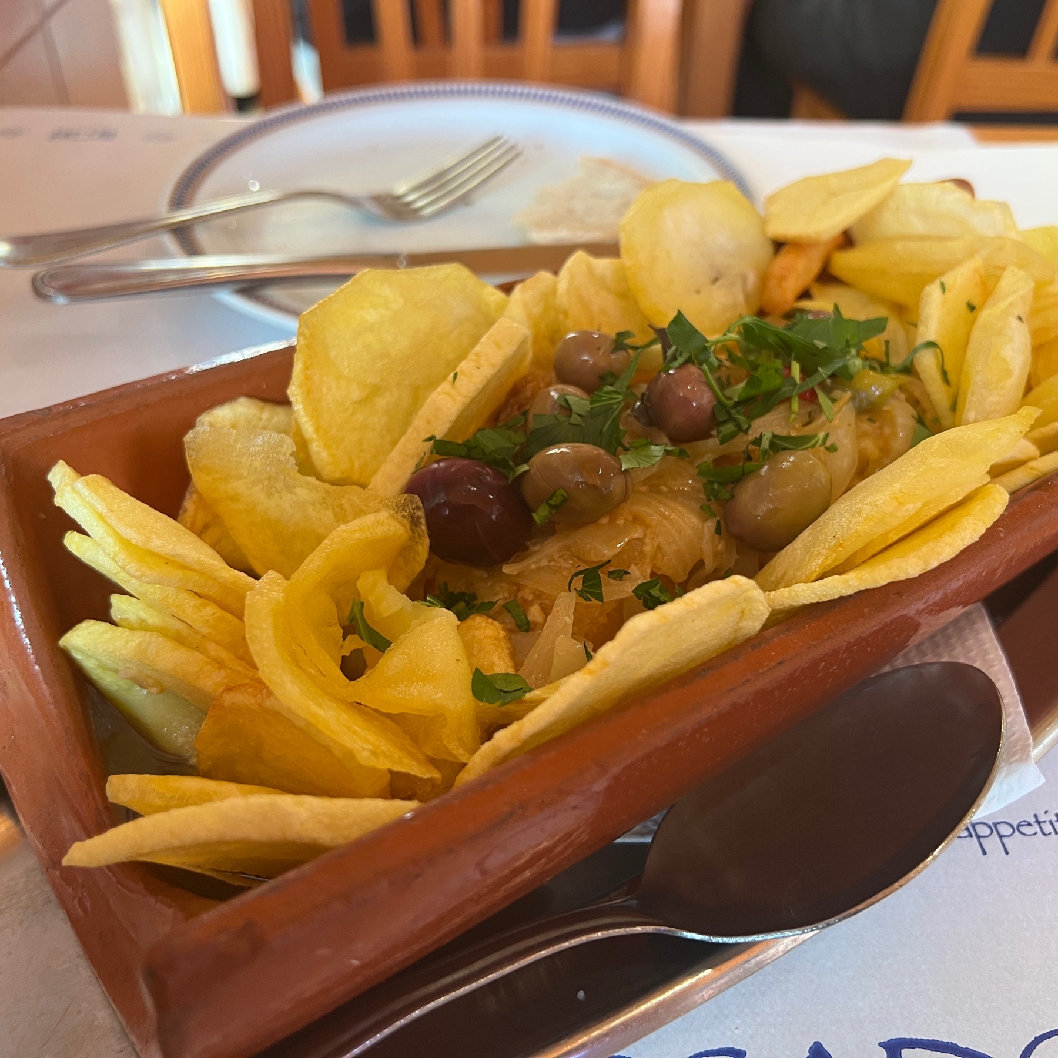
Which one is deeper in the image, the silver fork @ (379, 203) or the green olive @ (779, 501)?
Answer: the silver fork
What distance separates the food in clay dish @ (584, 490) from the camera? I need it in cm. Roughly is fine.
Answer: about 22 centimetres
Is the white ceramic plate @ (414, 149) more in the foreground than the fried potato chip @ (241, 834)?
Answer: no
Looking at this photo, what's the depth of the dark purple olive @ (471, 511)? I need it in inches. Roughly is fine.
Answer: about 9 inches
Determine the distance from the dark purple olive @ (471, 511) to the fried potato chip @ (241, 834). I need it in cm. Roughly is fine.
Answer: about 8 centimetres
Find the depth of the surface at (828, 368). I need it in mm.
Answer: about 251 millimetres
